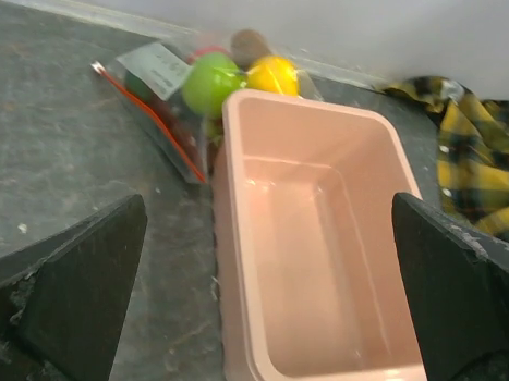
how far the light green fruit at (213, 83) from gripper fingers My estimate: 343 mm.
In gripper-forward terms, how far away is the zip-top bag at (170, 102) from the tips? Something like 269 mm.
Sideways move to line up with the zip-top bag at (170, 102), please. I'd say 112 mm left.
